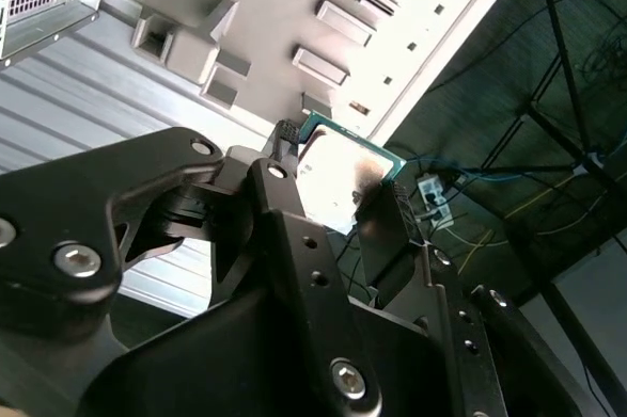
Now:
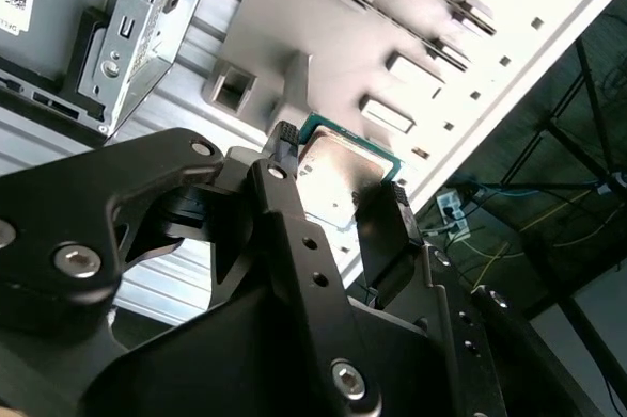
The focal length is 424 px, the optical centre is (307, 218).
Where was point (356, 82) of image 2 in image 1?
[286, 31]
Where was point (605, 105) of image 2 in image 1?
[585, 88]
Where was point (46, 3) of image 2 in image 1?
out of view
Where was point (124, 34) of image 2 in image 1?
out of view
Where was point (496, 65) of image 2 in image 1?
[430, 13]
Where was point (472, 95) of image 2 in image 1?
[409, 46]
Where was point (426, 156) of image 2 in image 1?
[367, 112]
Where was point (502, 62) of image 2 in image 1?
[437, 10]
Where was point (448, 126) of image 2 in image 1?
[387, 80]
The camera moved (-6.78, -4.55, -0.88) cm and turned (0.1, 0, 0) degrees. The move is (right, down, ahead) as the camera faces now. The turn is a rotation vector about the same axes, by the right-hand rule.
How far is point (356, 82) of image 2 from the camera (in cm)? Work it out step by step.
Match in image 1: (286, 31)
Lens distortion: small
Corrected for the turn = (286, 31) rotated by (-0.1, 0, 0) degrees = (286, 32)
Parallax in x = 286 − 356 = -70 px
Pixels from centre = 286 − 307 = -21 px
Depth = (focal length × move right − pixels from centre × move ahead) / parallax = (424 × (-6.78) − (-21) × (-0.88)) / (-70) = (-2874.72 − 18.48) / (-70) = -2893.2 / (-70) = 41.3 cm
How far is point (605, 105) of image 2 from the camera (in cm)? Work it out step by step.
Match in image 1: (585, 88)
Lens distortion: small
Corrected for the turn = (585, 88) rotated by (-0.1, 0, 0) degrees = (585, 89)
Parallax in x = 585 − 605 = -20 px
Pixels from centre = 585 − 307 = 278 px
Depth = (focal length × move right − pixels from centre × move ahead) / parallax = (424 × (-6.78) − 278 × (-0.88)) / (-20) = (-2874.72 − (-244.64)) / (-20) = -2630.08 / (-20) = 131.5 cm
